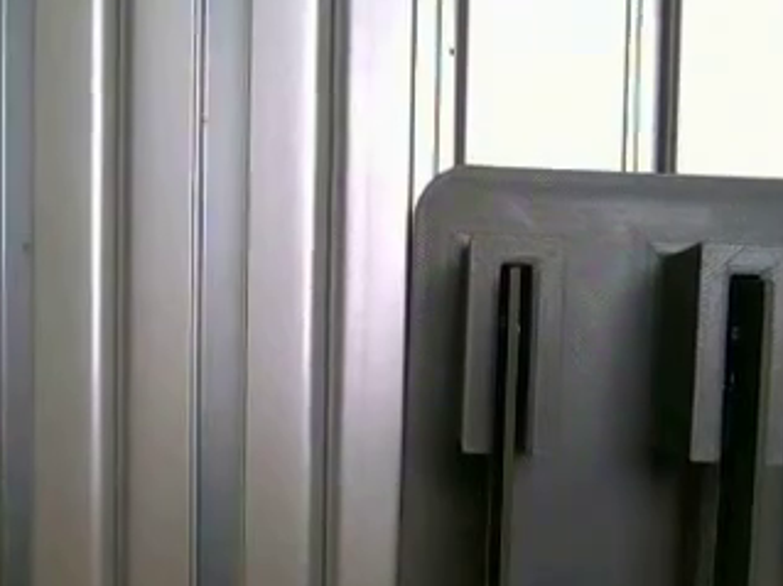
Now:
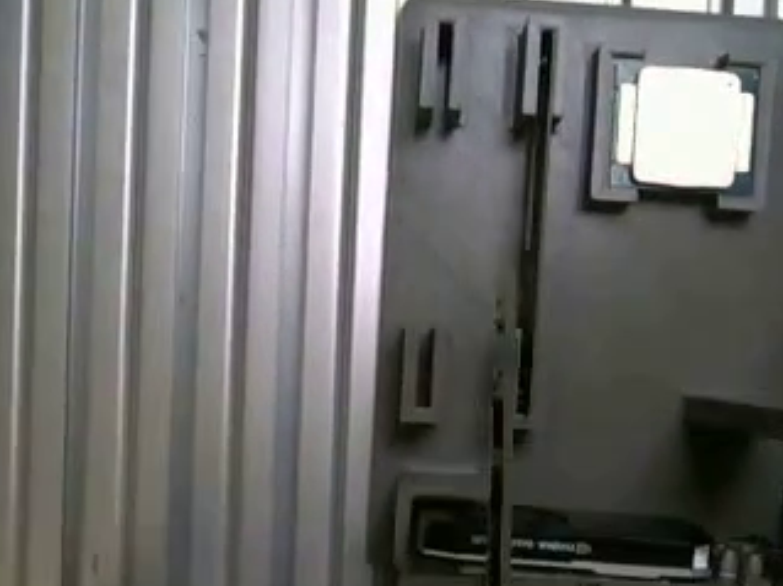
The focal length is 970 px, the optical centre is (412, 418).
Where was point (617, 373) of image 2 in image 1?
out of view
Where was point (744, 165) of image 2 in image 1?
out of view
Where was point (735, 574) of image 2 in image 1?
out of view
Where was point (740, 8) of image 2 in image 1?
out of view
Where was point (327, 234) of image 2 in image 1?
out of view
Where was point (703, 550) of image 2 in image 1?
out of view
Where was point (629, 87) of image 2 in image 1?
out of view
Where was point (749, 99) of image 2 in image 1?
out of view
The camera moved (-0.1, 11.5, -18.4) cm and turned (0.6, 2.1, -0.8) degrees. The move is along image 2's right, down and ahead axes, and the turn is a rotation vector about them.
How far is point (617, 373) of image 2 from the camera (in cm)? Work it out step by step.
Same point in image 1: out of view, so can't triangulate
Depth: about 36.5 cm
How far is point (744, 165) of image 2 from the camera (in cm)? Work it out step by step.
Same point in image 1: out of view, so can't triangulate
Depth: about 35.2 cm
